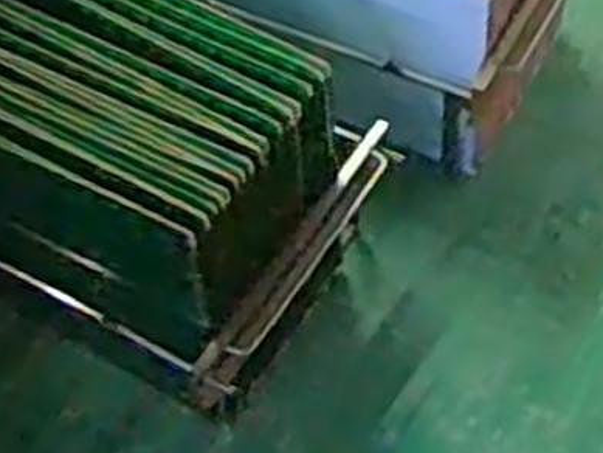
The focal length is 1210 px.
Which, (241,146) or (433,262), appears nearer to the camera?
(241,146)

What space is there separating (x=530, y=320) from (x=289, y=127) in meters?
0.493

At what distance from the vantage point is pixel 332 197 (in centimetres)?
149.3

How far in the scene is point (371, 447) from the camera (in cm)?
151.8

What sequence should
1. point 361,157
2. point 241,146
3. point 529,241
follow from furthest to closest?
point 529,241
point 361,157
point 241,146

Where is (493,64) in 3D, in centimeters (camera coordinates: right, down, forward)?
(24.9, -20.9, 156.5)

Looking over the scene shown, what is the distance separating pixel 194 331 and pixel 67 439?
0.227 meters

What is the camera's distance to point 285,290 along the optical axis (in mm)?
1442

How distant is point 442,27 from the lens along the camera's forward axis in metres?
1.564

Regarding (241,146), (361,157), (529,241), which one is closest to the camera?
(241,146)

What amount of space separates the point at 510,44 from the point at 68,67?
0.580 metres

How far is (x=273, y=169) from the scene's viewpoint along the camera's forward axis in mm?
1346

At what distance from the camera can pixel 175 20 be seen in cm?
141.5

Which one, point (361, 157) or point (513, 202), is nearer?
point (361, 157)

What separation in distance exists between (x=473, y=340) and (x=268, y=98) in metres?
0.476

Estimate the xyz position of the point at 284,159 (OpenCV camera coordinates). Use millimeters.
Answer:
(-19, -74, 1338)

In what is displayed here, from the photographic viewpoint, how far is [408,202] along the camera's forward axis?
168.4 centimetres

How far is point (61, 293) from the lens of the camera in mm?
1486

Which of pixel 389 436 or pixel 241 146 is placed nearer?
pixel 241 146

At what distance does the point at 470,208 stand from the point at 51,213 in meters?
0.589

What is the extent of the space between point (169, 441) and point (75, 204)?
1.034 feet

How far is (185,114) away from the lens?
1.342 metres

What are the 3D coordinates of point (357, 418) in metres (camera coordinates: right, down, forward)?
(0.071, 0.244, 1.536)
